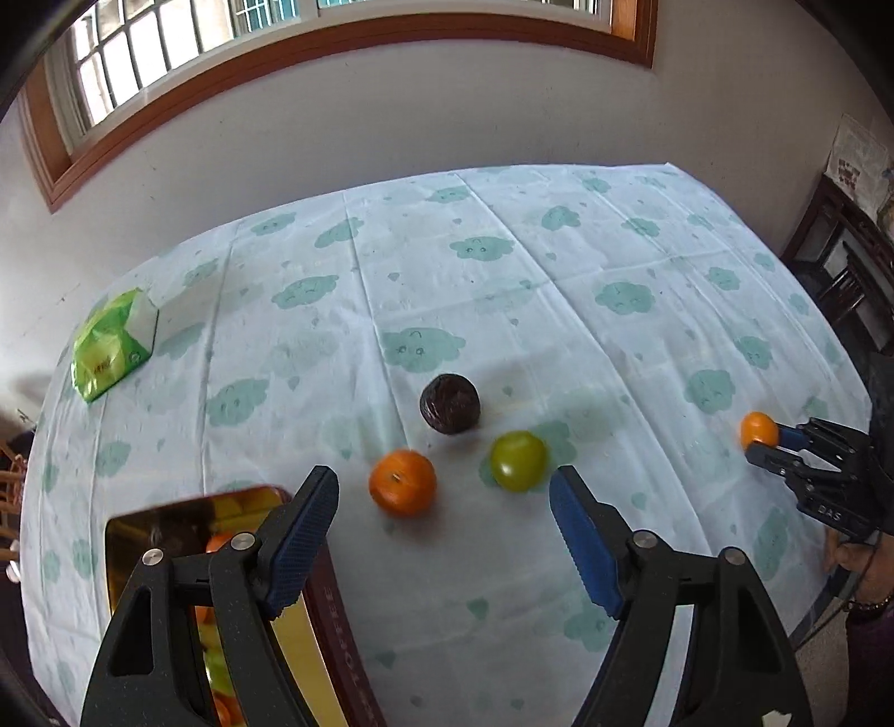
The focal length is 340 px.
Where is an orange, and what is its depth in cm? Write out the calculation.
Location: (403, 482)
Endpoints: (403, 449), (403, 518)
Span in the image = 518 - 449 = 69 px
Real span ≈ 4.0 cm
Depth = focal length · real span / span in the image = 340 · 4.0 / 69 = 19.7 cm
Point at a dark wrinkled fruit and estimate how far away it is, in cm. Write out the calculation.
Location: (450, 404)
Endpoints: (439, 375), (459, 433)
Span in the image = √((459 - 439)² + (433 - 375)²) = 61 px
Real span ≈ 3.9 cm
Depth = focal length · real span / span in the image = 340 · 3.9 / 61 = 21.7 cm
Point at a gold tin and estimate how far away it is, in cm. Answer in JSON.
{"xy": [168, 537], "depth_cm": 15.9}
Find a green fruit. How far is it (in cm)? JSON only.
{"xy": [518, 460], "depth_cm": 18.7}
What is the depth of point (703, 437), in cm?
21.3
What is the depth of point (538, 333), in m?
0.27
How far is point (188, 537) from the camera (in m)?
0.17
